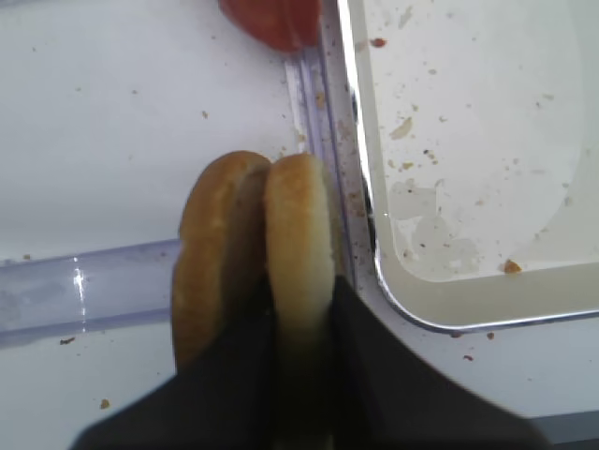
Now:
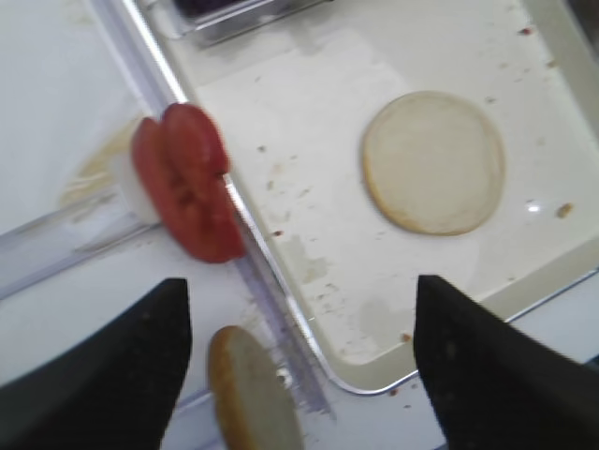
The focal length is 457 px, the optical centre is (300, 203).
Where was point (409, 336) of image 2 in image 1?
[519, 268]
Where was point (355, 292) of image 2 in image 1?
[461, 178]
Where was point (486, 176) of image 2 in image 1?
out of view
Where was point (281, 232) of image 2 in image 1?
[383, 43]
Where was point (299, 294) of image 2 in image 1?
[379, 152]
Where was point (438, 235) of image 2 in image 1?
out of view
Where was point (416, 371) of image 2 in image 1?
[513, 321]
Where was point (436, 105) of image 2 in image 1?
out of view
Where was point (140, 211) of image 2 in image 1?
out of view
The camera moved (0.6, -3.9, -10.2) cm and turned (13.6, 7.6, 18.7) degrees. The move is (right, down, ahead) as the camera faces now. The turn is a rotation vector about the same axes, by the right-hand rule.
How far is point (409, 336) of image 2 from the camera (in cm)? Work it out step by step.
Same point in image 1: (519, 268)
Lens distortion: small
Corrected for the turn = (519, 268) rotated by (-13.6, -7.6, -18.7) degrees = (483, 310)
Shift in x = 483 − 409 = 74 px
Pixels from centre = 483 − 300 = 183 px
Depth = (focal length × move right − pixels from centre × move ahead) / shift = (457 × 0.6 − 183 × (-10.2)) / 74 = (274.2 − (-1866.6)) / 74 = 2140.8 / 74 = 28.9 cm
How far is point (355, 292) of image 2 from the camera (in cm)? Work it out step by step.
Same point in image 1: (461, 178)
Lens distortion: small
Corrected for the turn = (461, 178) rotated by (-13.6, -7.6, -18.7) degrees = (398, 245)
Shift in y = 245 − 292 = -47 px
Pixels from centre = 245 − 203 = 42 px
Depth = (focal length × move down − pixels from centre × move ahead) / shift = (457 × (-3.9) − 42 × (-10.2)) / (-47) = (-1782.3 − (-428.4)) / (-47) = -1353.9 / (-47) = 28.8 cm
